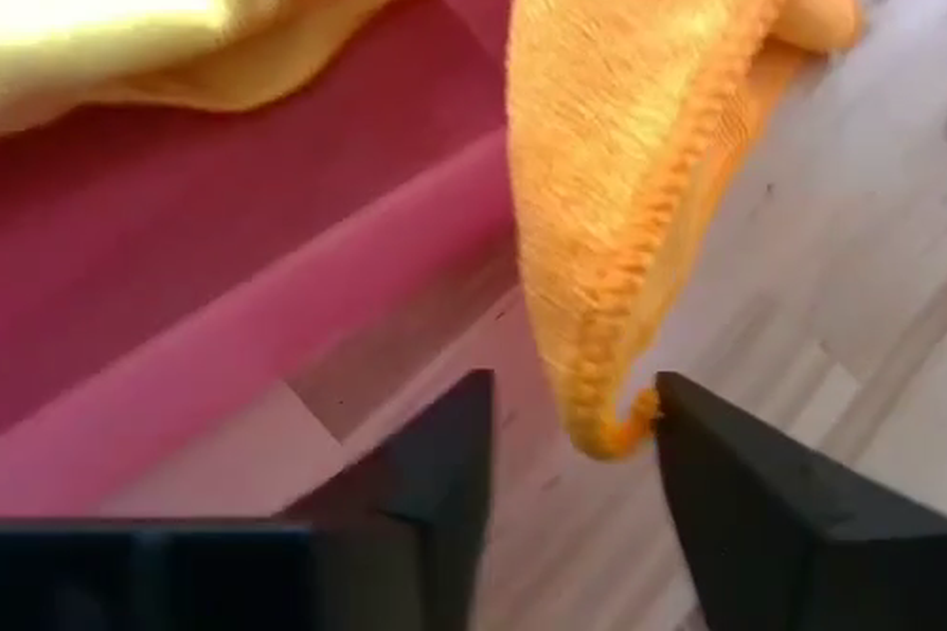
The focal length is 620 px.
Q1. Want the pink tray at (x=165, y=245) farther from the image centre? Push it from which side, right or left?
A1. right

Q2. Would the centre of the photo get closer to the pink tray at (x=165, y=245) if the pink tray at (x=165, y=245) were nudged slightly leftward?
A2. no

